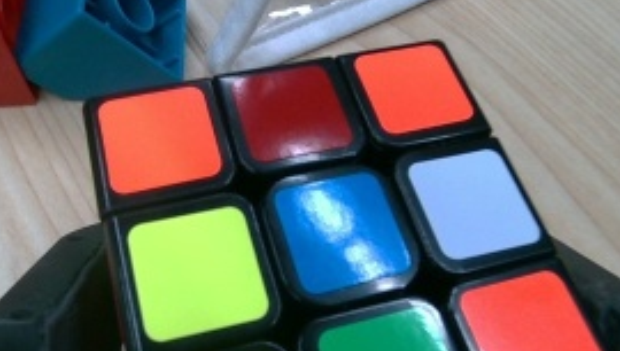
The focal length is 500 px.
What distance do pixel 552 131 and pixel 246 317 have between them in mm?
125

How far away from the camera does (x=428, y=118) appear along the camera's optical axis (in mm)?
77

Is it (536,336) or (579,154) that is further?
(579,154)

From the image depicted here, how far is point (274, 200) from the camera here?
67 millimetres

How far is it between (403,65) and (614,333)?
47mm

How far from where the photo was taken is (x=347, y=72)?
7.9 centimetres

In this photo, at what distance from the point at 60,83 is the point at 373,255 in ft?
0.313

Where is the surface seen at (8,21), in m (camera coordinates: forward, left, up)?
(0.108, 0.068, 0.035)

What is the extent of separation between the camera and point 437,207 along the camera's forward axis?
7.0 centimetres

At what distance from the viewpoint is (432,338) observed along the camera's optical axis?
62 millimetres

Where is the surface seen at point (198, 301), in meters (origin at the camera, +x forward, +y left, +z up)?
(0.059, 0.014, -0.015)

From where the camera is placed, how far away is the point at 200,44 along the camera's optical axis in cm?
14.6

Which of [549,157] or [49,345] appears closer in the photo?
[49,345]

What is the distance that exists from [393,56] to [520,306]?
0.041m

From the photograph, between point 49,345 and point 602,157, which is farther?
point 602,157

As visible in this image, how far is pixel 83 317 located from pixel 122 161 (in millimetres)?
24

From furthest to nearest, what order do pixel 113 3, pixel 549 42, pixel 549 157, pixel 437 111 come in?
1. pixel 549 42
2. pixel 549 157
3. pixel 113 3
4. pixel 437 111

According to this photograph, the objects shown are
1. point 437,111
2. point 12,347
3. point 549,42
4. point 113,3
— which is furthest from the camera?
point 549,42

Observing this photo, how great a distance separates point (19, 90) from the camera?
0.393ft

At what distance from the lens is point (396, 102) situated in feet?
0.254

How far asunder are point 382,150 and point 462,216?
14 millimetres

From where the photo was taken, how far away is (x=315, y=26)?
15.2 cm

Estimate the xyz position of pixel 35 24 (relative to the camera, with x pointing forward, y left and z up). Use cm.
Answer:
(11.3, 6.4, 3.6)
